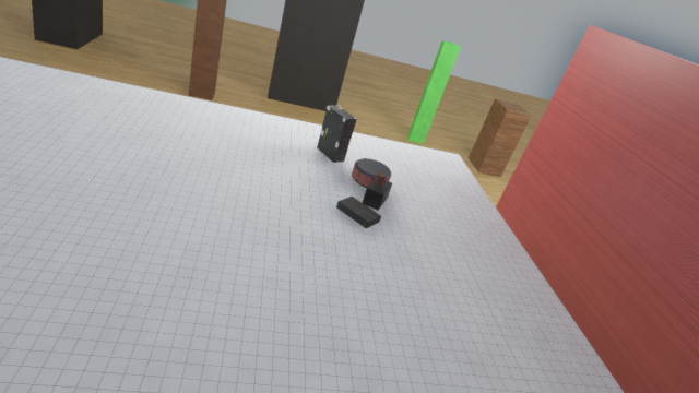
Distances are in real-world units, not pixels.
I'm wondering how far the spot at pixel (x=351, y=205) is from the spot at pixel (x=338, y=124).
About 22.9 centimetres
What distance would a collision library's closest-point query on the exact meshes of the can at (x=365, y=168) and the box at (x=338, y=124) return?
About 4.4 centimetres
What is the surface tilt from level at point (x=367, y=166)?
About 1 degree
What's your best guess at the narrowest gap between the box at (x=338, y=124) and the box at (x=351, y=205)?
About 16.3 centimetres
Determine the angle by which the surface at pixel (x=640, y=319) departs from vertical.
About 0 degrees
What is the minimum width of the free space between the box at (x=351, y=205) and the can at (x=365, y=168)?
About 8.0 centimetres
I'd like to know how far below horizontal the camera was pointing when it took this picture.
About 29 degrees
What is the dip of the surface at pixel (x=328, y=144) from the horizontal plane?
About 90 degrees
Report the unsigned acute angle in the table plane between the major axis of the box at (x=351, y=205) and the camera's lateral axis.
About 41 degrees
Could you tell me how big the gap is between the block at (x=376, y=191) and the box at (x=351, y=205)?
About 2.2 centimetres
